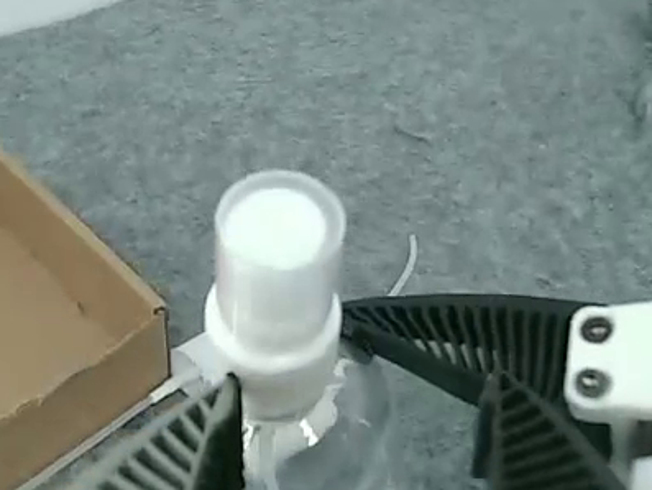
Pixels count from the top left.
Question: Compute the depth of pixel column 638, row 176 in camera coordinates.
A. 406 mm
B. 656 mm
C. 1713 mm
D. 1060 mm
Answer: A. 406 mm

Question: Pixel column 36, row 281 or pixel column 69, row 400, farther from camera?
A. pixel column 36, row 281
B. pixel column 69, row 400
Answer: A. pixel column 36, row 281

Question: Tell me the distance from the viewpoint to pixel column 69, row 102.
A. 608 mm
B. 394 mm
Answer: B. 394 mm

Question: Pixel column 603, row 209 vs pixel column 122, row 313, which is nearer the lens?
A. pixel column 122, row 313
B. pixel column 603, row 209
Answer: A. pixel column 122, row 313

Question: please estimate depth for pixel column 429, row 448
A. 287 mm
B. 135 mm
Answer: A. 287 mm

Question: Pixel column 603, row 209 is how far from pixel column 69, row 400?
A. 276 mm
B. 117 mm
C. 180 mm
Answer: A. 276 mm

